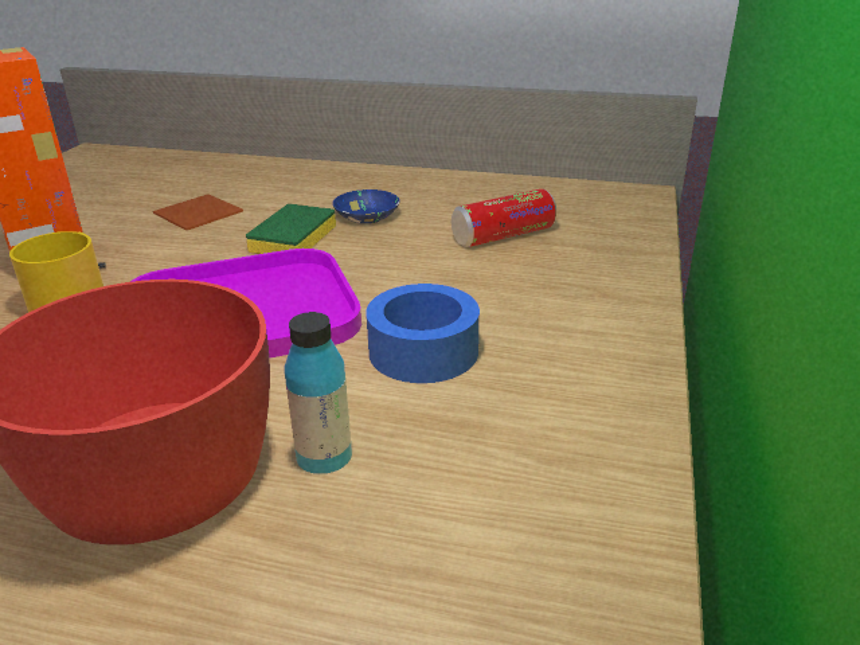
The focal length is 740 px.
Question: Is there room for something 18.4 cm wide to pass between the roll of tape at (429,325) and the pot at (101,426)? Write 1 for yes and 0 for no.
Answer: 0

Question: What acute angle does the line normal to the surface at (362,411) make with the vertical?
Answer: Roughly 0 deg.

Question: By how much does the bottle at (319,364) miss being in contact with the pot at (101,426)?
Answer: Roughly 1.1 cm.

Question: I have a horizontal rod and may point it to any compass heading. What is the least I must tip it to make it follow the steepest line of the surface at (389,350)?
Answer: Roughly 90 deg.

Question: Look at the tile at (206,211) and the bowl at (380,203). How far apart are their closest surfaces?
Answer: Roughly 13.7 cm.

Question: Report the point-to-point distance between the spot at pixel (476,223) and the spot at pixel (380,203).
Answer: Roughly 19.8 cm.

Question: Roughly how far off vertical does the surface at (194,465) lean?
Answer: Roughly 8 deg.

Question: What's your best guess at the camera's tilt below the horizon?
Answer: Roughly 31 deg.

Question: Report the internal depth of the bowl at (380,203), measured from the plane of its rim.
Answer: Roughly 2.0 cm.

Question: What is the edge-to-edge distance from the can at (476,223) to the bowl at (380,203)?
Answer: Roughly 9.4 cm.

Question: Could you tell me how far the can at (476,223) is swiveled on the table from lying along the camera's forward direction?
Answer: Roughly 63 deg.

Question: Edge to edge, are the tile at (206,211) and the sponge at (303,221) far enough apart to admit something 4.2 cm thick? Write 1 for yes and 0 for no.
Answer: 1

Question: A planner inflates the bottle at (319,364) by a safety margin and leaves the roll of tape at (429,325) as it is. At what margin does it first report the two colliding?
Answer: Roughly 9.6 cm.

